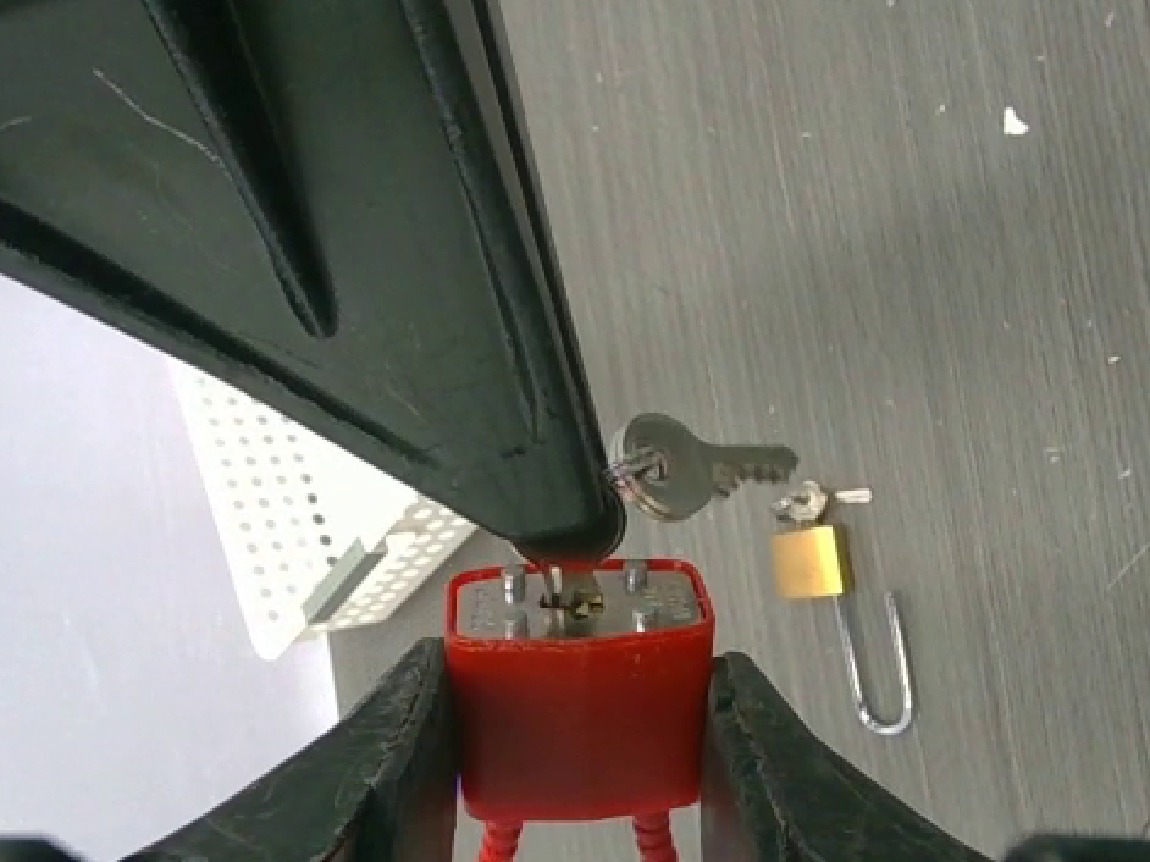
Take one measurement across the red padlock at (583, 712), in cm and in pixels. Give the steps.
Real span ≈ 3.2 cm
Edge pixels: (575, 570), (590, 818)
Span in pixels = √((590 − 575)² + (818 − 570)²) = 248 px
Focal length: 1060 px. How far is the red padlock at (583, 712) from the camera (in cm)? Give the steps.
Depth = focal length × real span / span in pixels = 1060 × 3.2 / 248 = 13.7 cm
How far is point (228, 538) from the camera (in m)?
0.616
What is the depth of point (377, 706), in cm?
11.7
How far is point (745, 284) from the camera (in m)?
0.417
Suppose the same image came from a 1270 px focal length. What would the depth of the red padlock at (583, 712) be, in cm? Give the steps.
Depth = focal length × real span / span in pixels = 1270 × 3.2 / 248 = 16.4 cm
